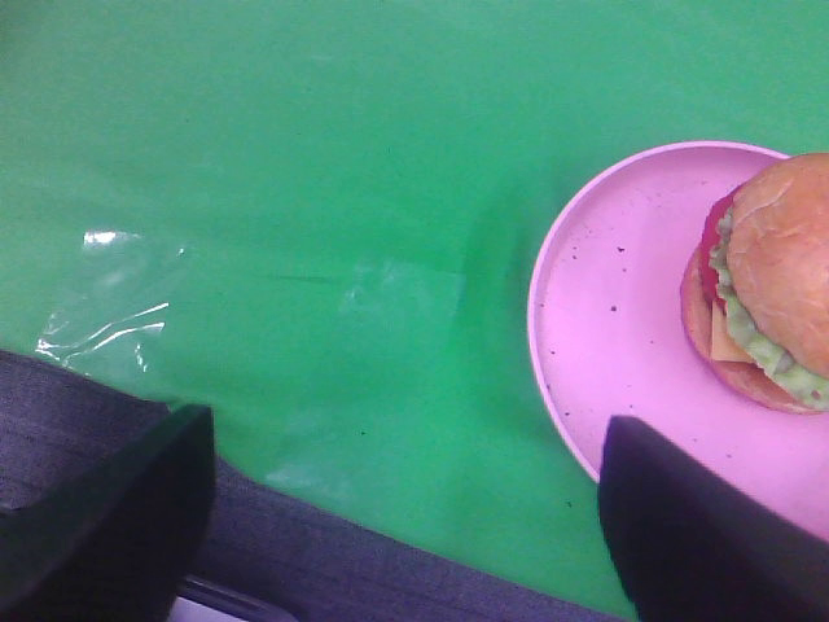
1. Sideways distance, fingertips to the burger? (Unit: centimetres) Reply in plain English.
15.4 cm to the right, roughly.
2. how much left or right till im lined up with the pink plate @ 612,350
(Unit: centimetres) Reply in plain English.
I'd say 11.1 cm to the right.
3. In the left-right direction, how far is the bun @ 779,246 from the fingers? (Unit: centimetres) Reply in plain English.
For the bun @ 779,246: 16.1 cm to the right.
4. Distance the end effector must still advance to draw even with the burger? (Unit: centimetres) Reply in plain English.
Looks like 16.6 cm.
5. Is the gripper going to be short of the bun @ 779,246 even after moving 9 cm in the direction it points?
yes
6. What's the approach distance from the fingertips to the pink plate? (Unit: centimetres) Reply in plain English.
Close to 21.2 cm.
